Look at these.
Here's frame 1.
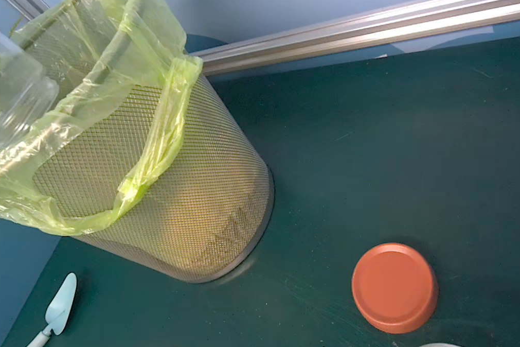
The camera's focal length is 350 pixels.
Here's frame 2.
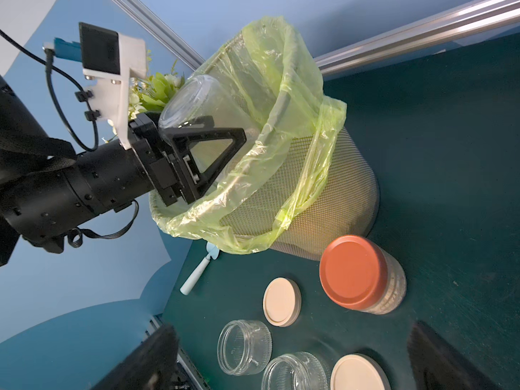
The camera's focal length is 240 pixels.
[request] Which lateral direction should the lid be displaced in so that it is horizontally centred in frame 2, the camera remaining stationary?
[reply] left
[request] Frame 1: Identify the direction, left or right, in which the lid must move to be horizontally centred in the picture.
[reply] left
